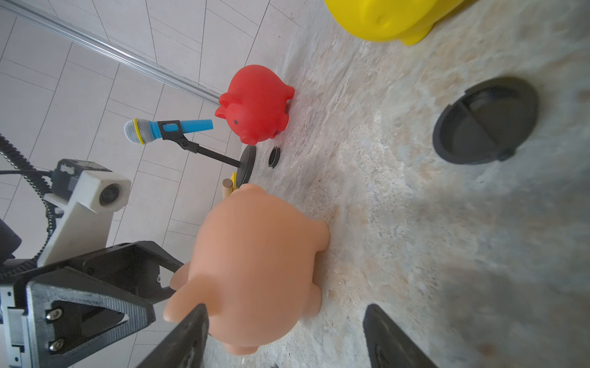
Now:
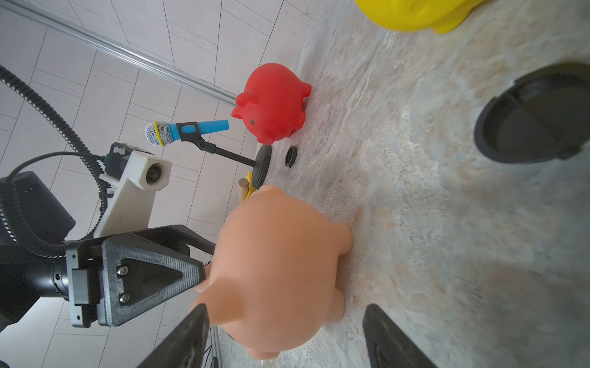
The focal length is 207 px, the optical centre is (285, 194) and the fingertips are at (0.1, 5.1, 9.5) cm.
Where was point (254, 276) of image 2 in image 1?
[232, 272]
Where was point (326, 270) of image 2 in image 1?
[304, 266]
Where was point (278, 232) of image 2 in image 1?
[257, 229]
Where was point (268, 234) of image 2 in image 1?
[247, 231]
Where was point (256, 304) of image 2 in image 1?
[234, 299]
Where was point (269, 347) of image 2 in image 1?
[247, 342]
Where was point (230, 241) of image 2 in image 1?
[210, 239]
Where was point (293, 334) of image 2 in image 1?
[271, 328]
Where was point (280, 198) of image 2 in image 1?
[259, 196]
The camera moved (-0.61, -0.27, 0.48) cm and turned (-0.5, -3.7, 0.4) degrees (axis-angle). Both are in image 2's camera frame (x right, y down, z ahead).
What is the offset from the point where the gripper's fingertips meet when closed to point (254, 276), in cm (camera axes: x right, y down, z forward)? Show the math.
In image 1: (232, 272)
Lens distortion: small
Corrected for the turn = (232, 272) rotated by (0.5, 3.7, -0.4) degrees = (247, 269)
Shift in x = 247 - 254 = -7 px, too small to triangulate
Depth: about 13.6 cm
Right of the camera: about -2.0 cm
Down from the camera: about 5.0 cm
Offset = (right, down, depth) - fingertips = (-2.0, 5.0, 13.6) - (0.1, 5.1, 9.5) = (-2.1, -0.1, 4.1) cm
Would closing now pinch that exact spot? no
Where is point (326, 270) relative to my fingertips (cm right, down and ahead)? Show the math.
In image 1: (304, 266)
Lens distortion: small
Corrected for the turn = (304, 266) rotated by (0.5, 3.7, -0.4) degrees = (318, 264)
Shift in x = 318 - 326 = -8 px, too small to triangulate
Depth: about 15.2 cm
Right of the camera: about 3.0 cm
Down from the camera: about 5.2 cm
Offset = (right, down, depth) - fingertips = (3.0, 5.2, 15.2) - (0.1, 5.1, 9.5) = (2.9, 0.1, 5.7) cm
Would closing now pinch that exact spot? no
